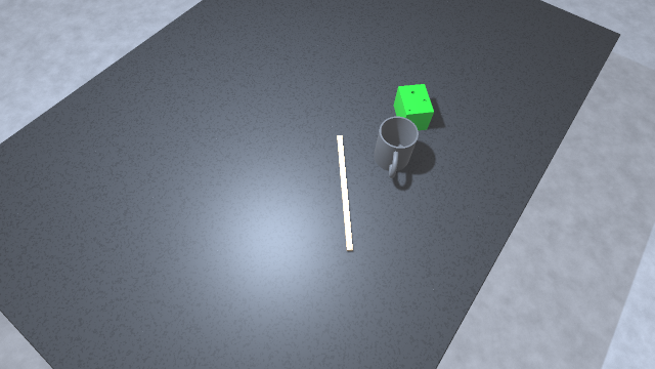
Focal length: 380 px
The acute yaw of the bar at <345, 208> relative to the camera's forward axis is 5 deg.
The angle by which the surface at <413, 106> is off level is 0 deg.
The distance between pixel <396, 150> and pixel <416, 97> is 149 mm.
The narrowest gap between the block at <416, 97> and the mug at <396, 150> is 28 mm.
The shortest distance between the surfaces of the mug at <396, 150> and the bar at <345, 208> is 61 mm.
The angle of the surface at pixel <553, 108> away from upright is 90 deg.
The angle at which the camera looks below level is 62 deg.
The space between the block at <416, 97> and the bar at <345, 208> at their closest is 126 mm.
